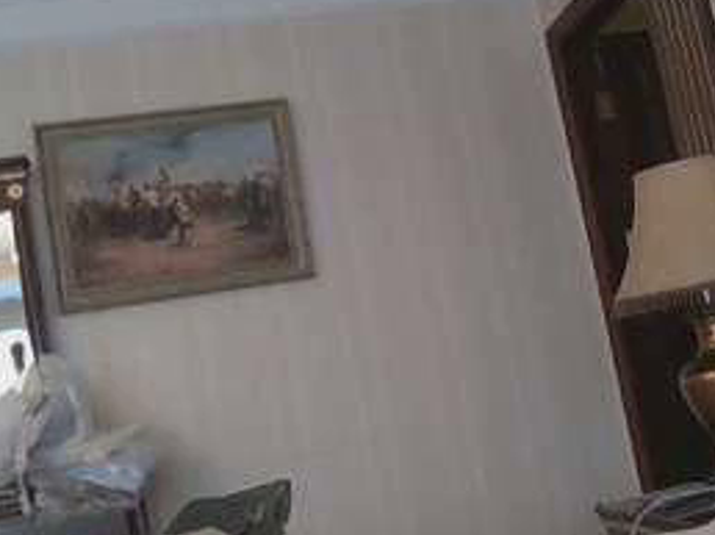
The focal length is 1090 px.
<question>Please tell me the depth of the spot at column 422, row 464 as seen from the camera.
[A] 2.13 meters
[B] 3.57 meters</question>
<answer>B</answer>
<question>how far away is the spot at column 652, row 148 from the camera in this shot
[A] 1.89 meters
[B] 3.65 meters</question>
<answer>B</answer>
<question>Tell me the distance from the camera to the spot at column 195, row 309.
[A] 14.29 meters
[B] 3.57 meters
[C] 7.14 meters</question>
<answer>B</answer>
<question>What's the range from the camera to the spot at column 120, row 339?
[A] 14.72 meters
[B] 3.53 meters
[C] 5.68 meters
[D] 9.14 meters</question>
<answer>B</answer>
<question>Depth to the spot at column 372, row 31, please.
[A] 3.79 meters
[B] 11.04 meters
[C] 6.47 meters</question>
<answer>A</answer>
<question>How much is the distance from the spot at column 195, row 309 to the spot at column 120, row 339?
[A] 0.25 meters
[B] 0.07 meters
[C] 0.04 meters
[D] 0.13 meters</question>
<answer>A</answer>
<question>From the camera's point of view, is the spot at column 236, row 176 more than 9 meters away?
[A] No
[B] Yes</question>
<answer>A</answer>
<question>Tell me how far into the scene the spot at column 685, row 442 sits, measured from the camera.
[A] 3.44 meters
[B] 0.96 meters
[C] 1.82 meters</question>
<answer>A</answer>
